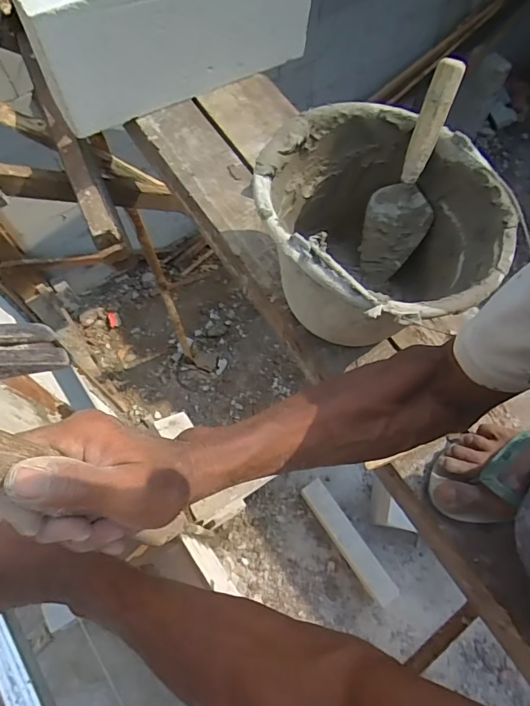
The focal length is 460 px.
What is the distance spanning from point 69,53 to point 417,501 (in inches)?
31.48

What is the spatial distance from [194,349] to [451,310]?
7.841ft

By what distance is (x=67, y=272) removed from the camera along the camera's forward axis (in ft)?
8.878

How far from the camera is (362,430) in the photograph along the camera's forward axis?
1.224 ft

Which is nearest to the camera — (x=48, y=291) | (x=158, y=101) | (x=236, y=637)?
(x=236, y=637)

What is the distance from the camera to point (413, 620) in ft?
7.412

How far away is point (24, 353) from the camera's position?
197 millimetres

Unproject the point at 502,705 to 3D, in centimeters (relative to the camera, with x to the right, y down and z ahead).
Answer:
(112.5, 167.0, 217.4)

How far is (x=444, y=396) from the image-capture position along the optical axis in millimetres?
390

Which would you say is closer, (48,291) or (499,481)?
(499,481)

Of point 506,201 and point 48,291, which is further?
point 48,291

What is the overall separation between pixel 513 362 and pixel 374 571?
227.6 cm

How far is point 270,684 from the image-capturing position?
28.4 centimetres

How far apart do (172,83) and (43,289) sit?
217.4 cm

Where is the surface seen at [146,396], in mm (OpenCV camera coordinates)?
(-689, 252, 2681)

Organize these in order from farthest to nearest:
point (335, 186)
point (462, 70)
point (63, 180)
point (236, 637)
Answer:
point (63, 180)
point (335, 186)
point (462, 70)
point (236, 637)

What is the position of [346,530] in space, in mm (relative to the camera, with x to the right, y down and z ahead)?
(411, 898, 2318)

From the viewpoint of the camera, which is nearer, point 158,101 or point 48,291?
point 158,101

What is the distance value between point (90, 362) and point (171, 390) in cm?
52.0

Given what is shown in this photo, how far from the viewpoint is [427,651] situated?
23.19 inches

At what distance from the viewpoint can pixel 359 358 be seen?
663mm

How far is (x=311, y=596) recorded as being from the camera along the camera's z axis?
2294mm

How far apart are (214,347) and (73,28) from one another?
86.32 inches
